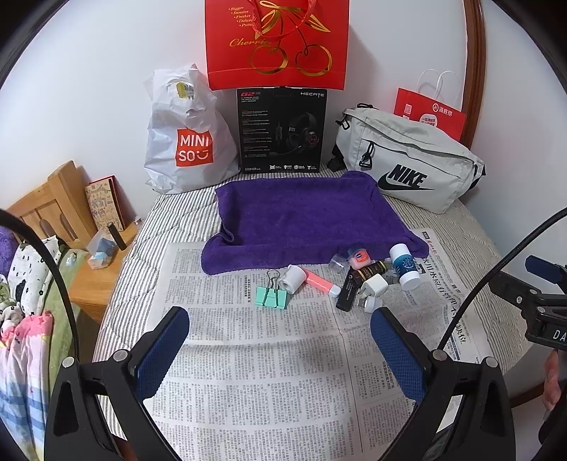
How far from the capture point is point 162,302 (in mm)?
290

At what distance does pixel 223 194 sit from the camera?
0.433 m

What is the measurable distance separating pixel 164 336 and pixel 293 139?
52.2 cm

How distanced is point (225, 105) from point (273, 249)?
0.409 m

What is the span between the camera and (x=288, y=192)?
47.4cm

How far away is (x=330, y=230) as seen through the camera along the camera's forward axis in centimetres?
39.8

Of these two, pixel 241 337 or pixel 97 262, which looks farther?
pixel 97 262

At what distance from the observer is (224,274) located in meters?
0.333

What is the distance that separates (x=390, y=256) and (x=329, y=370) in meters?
0.221

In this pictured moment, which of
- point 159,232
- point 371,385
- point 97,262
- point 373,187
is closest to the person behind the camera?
point 371,385

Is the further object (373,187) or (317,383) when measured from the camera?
(373,187)

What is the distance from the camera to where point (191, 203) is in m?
0.471

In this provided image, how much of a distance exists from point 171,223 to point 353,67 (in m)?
0.619

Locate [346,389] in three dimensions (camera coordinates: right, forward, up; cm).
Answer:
(7.8, 20.7, -16.8)

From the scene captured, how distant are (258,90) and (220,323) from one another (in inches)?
18.52

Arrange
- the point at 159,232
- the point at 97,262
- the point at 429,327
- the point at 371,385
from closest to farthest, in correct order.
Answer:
the point at 371,385 < the point at 429,327 < the point at 159,232 < the point at 97,262

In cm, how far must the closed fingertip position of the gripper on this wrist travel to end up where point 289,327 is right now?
15.6

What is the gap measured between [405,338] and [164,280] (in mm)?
343

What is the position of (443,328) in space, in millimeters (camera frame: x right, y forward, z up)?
(252, 250, -127)

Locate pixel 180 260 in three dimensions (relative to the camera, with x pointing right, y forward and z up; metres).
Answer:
(-0.171, 0.348, -0.024)

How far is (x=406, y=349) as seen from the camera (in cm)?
6.9

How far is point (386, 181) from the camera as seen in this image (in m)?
0.463

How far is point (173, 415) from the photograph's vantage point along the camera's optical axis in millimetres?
178

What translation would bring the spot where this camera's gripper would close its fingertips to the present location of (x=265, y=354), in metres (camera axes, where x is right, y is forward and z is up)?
(-0.018, 0.111, -0.096)

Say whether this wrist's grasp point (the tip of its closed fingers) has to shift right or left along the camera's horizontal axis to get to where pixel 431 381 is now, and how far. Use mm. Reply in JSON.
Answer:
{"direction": "right", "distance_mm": 53}

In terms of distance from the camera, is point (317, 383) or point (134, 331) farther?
point (134, 331)

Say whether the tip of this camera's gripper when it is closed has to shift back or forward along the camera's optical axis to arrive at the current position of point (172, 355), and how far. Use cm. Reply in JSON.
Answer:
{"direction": "back", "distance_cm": 5.0}
